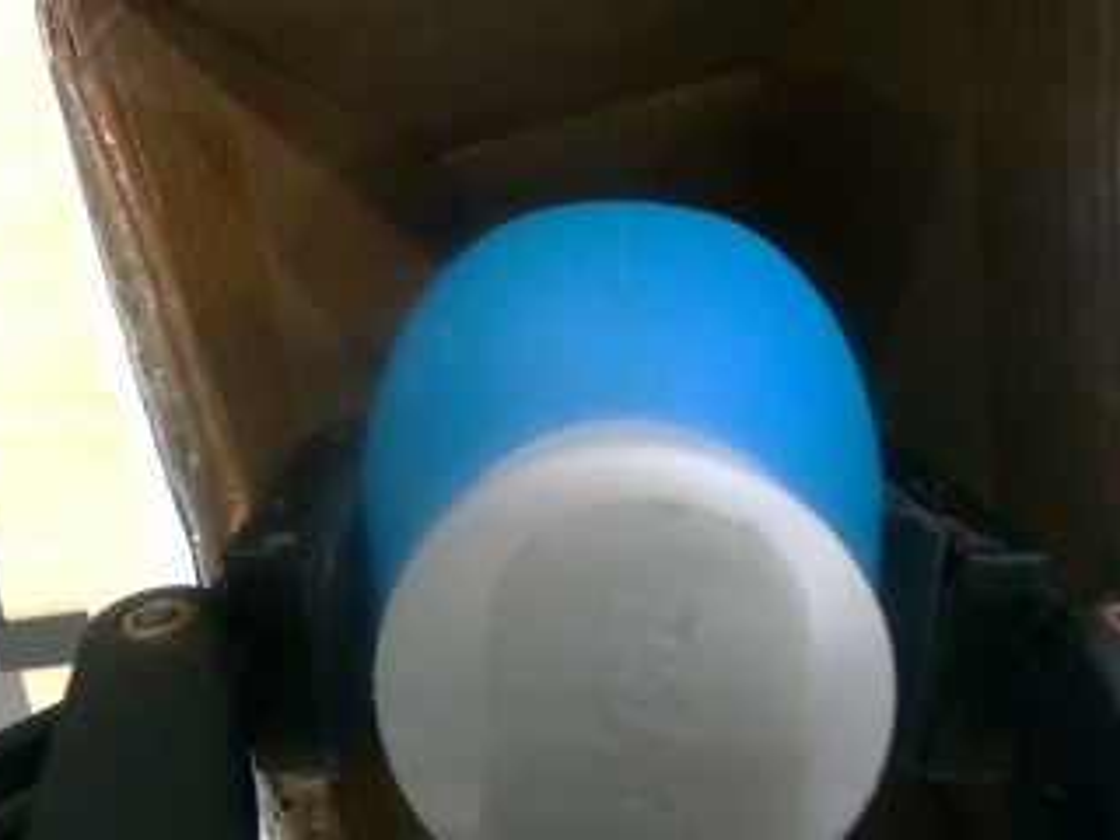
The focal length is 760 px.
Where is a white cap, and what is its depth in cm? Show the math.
Position in the image: (638, 652)
Edges: (383, 631), (883, 631)
Size in the image = 883 − 383 = 500 px
Actual size ≈ 4.0 cm
Distance = focal length × actual size / size in the image = 760 × 4.0 / 500 = 6.1 cm
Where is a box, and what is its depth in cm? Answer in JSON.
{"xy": [936, 138], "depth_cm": 11.2}
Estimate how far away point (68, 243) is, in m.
0.273
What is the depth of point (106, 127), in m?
0.076
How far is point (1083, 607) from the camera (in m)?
0.063
